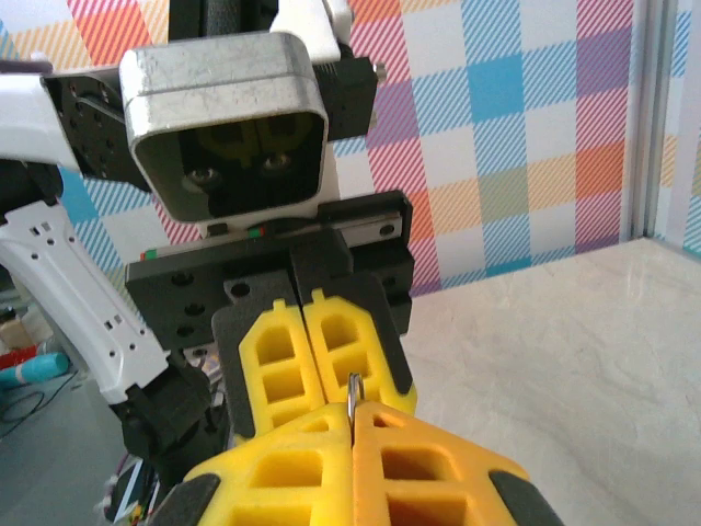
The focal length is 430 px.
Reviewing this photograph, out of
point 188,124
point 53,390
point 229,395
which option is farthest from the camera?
point 53,390

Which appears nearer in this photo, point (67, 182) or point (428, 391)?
point (428, 391)

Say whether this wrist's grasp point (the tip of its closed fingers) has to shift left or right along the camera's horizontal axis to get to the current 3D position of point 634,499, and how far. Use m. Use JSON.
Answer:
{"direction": "right", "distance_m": 0.247}

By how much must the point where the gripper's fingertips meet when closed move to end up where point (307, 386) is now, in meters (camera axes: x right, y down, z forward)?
(-0.012, -0.001, 0.027)

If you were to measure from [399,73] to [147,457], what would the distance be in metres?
0.592

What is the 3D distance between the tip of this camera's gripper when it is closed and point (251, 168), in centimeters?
6.7

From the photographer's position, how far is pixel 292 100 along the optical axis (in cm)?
9.2

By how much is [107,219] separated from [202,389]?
37.7cm

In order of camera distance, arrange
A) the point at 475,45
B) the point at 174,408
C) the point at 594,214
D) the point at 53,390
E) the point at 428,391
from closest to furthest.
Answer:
the point at 174,408 → the point at 428,391 → the point at 475,45 → the point at 53,390 → the point at 594,214

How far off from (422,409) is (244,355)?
0.429 m

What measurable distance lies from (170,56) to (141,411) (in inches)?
15.60

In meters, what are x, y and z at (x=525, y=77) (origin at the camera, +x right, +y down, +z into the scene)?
(0.280, -0.292, 0.666)

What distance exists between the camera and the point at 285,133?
10.1 centimetres

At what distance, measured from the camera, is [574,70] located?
2.203 ft

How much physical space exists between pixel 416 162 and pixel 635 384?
427 mm

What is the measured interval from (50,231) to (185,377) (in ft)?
0.614

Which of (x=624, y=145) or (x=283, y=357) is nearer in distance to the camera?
(x=283, y=357)

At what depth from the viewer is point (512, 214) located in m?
0.759

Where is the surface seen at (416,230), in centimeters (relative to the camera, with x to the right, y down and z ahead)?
(12.4, -5.9, 74.8)

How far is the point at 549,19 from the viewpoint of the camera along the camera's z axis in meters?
0.636

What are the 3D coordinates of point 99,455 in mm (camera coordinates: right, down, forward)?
(-321, 249, 555)

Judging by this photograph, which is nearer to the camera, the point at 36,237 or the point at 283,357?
the point at 283,357

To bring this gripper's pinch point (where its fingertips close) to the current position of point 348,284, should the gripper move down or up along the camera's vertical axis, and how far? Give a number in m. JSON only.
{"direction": "up", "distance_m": 0.029}

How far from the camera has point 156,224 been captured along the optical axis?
2.261 ft

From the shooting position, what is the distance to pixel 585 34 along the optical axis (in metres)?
0.651

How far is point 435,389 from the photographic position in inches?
20.98

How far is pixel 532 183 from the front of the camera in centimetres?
74.0
